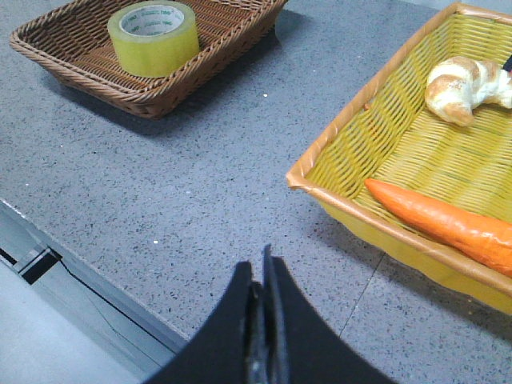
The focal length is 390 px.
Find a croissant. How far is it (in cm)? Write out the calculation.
Location: (463, 81)
Endpoints: (468, 58), (468, 125)
Size in pixels = 125 - 58 = 67 px
Real size ≈ 7.5 cm
Depth = focal length · real size / size in pixels = 390 · 7.5 / 67 = 43.7 cm
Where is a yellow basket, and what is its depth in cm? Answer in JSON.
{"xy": [336, 152], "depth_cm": 34.5}
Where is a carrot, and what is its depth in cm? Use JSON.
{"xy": [441, 219], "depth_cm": 31.5}
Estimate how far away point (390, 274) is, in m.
0.33
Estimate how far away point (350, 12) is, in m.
0.64
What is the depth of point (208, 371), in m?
0.06
